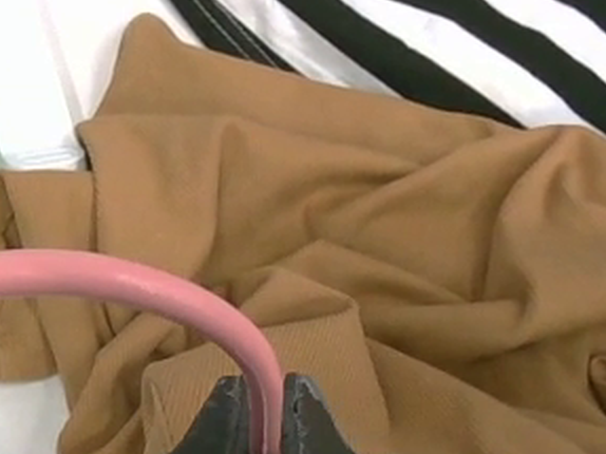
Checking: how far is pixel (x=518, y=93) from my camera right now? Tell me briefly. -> Estimated at 0.353 m.
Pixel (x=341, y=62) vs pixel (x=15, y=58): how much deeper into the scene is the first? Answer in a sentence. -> Pixel (x=341, y=62) is farther by 0.048 m.
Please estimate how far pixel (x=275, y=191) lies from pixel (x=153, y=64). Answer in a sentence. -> That's roughly 0.072 m.
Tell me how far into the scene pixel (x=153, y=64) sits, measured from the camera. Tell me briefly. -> Roughly 0.323 m.
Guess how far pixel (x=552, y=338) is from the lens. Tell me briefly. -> 0.308 m.
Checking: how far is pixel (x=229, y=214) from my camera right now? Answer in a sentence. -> That's 0.296 m.
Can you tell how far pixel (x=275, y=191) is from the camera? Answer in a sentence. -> I'd estimate 0.303 m.
